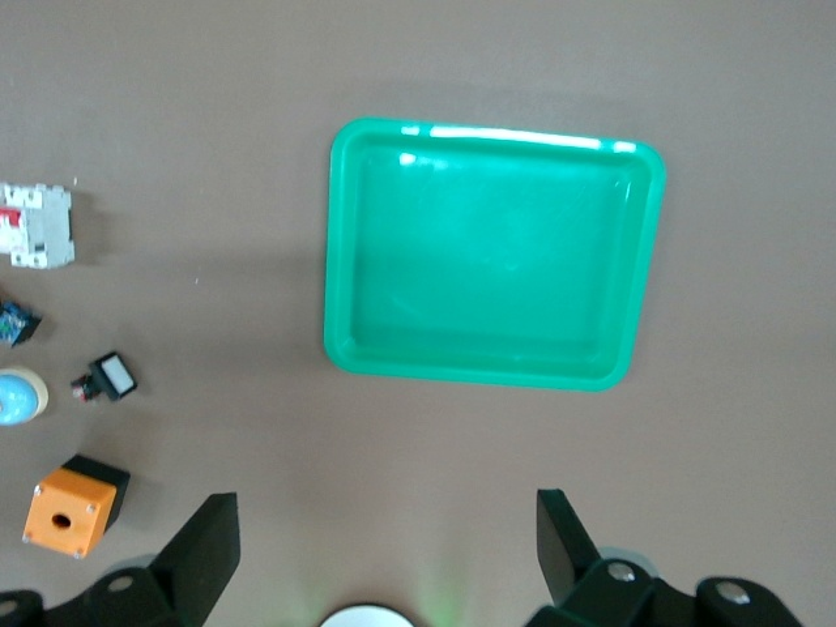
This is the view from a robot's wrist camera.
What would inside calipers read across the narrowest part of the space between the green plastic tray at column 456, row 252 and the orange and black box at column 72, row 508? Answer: approximately 30 cm
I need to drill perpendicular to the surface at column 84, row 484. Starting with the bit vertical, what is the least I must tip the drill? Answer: approximately 82°
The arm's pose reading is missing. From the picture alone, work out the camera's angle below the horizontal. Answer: approximately 75°
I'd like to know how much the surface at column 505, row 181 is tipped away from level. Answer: approximately 0°
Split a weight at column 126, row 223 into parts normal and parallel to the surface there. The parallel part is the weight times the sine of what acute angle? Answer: approximately 0°
